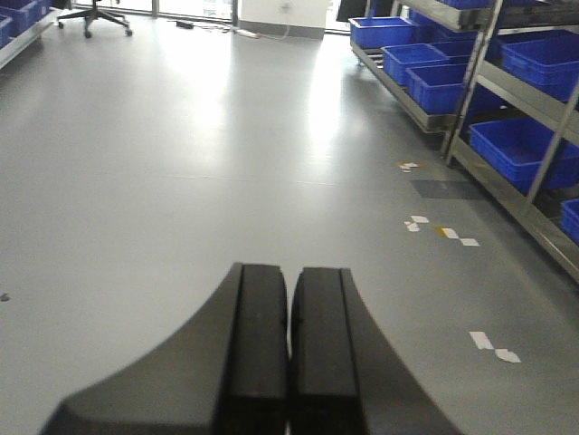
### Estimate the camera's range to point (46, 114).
7.9 feet

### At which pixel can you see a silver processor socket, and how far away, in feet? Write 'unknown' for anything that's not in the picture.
unknown

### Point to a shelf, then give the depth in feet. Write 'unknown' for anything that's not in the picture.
(534, 102), 6.0 feet

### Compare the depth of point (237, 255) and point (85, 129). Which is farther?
point (85, 129)

